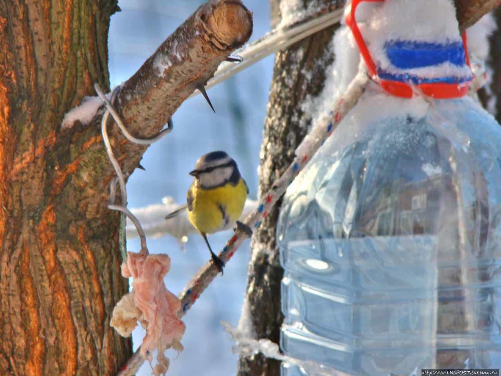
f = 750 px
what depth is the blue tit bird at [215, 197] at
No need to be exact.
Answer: approximately 25 inches
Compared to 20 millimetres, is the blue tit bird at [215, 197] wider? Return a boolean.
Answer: true
